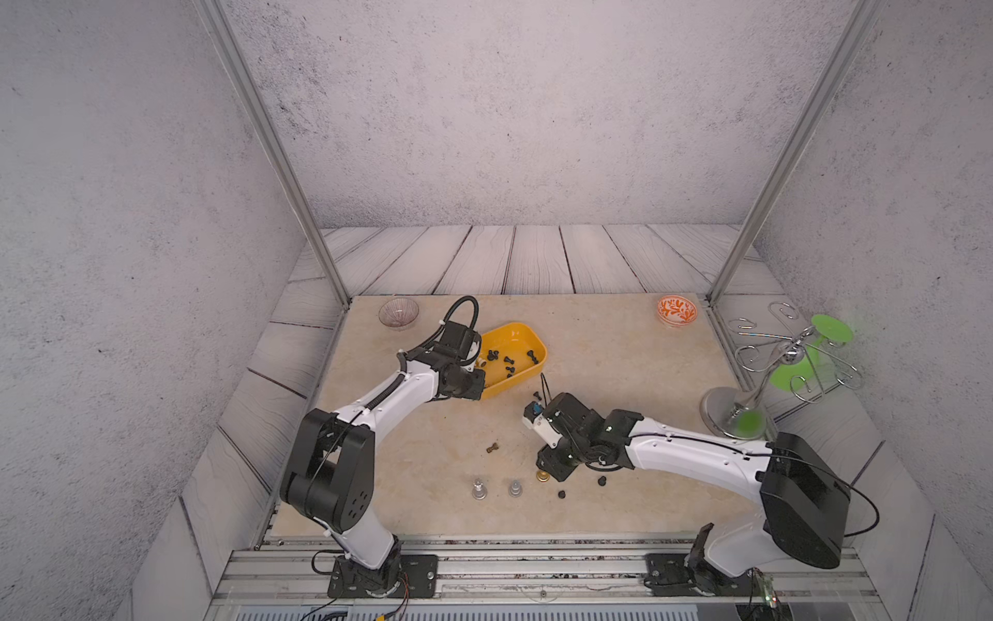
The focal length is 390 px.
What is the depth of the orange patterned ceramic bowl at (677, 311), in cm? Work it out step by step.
Actual size ≈ 11.3 cm
Endpoints: (657, 311), (697, 311)
Size in pixels = 697 − 657 = 40 px
Distance = focal length × actual size ÷ size in pixels = 390 × 11.3 ÷ 40 = 110.2 cm
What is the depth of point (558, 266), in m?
1.191
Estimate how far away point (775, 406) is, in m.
0.999
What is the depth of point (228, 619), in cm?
70.9
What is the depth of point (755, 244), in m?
1.074
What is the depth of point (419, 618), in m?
0.709
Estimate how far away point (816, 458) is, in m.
0.462
